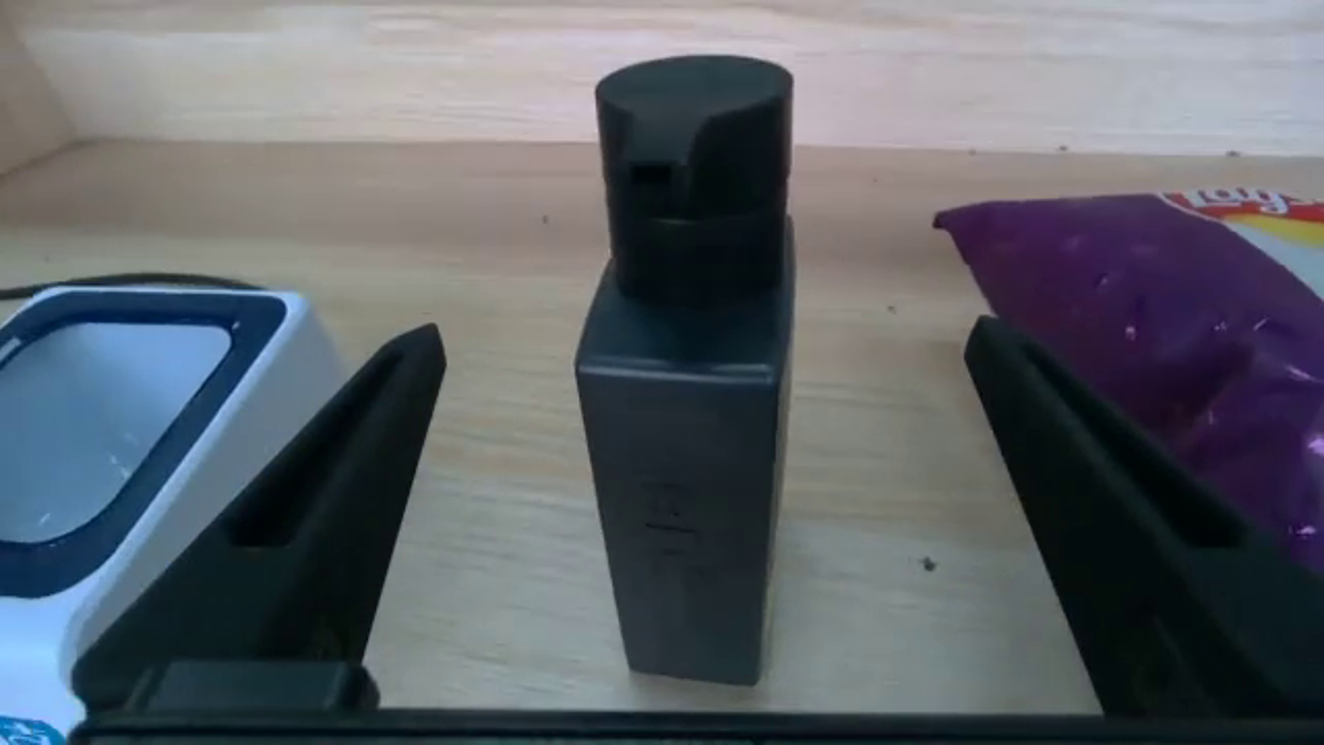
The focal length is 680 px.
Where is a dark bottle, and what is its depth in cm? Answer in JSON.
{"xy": [687, 394], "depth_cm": 10.2}
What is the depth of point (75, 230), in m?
0.407
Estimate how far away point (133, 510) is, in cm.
14.1
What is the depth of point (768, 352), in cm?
10.1
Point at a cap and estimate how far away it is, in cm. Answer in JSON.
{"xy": [694, 154], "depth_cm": 9.4}
